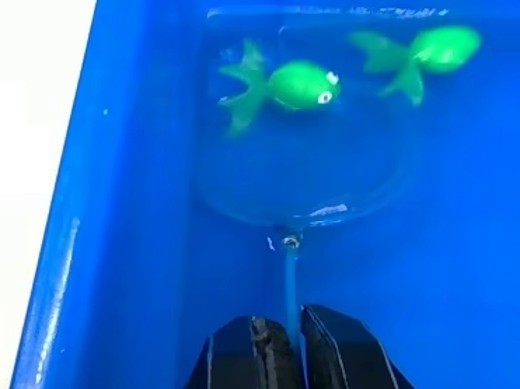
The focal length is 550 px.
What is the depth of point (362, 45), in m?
0.19
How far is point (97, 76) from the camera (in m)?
0.10
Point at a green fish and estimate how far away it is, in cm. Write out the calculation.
Pixel: (439, 51)
Endpoints: (414, 38), (417, 104)
Apparent span = √((417 − 414)² + (104 − 38)²) = 66 px
Real span ≈ 2.4 cm
Depth = focal length × real span ÷ apparent span = 550 × 2.4 ÷ 66 = 20.0 cm
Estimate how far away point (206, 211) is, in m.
0.17
